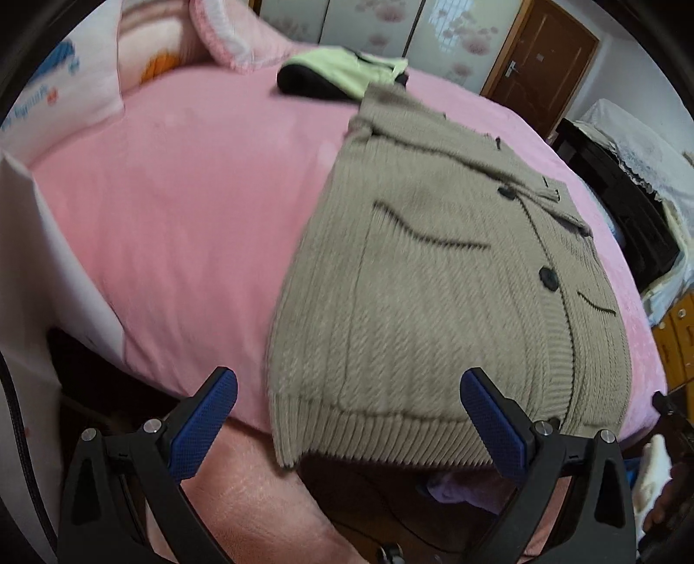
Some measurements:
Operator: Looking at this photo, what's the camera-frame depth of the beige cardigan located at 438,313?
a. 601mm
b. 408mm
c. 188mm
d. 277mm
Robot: c.
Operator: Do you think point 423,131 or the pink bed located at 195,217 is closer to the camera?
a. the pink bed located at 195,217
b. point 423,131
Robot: a.
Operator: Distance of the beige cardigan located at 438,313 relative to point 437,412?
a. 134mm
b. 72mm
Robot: b.
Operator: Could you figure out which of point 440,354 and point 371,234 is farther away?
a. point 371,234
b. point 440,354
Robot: a.
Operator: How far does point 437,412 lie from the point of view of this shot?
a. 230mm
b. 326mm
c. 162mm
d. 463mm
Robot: c.
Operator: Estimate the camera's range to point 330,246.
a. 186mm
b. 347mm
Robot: a.
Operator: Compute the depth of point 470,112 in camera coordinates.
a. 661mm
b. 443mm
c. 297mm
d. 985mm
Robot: a.
